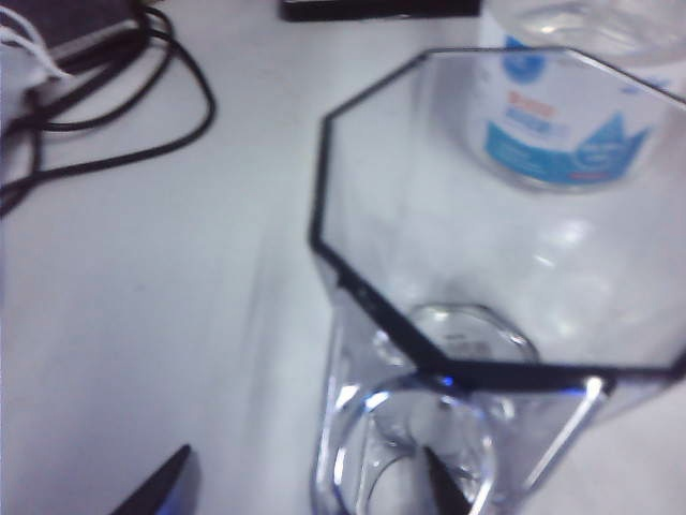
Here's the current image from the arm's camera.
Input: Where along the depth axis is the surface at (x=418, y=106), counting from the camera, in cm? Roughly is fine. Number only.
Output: 26
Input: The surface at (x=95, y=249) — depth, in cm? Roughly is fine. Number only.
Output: 22
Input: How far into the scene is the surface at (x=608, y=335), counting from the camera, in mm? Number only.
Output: 178
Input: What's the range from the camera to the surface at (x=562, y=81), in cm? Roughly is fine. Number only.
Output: 17
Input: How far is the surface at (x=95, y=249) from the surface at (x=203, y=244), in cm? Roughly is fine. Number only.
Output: 5
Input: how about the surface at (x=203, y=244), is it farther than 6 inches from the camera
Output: Yep.
